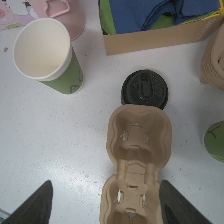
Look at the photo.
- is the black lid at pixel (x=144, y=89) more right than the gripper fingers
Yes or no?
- yes
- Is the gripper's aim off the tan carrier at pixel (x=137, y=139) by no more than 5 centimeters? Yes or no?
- no
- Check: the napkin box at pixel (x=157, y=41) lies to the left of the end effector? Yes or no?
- no
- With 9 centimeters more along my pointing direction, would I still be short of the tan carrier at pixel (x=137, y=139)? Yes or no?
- yes
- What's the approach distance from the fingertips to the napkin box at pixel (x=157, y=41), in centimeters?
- ~22.2 centimeters
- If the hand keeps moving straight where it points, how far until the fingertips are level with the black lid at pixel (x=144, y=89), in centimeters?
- ~16.4 centimeters
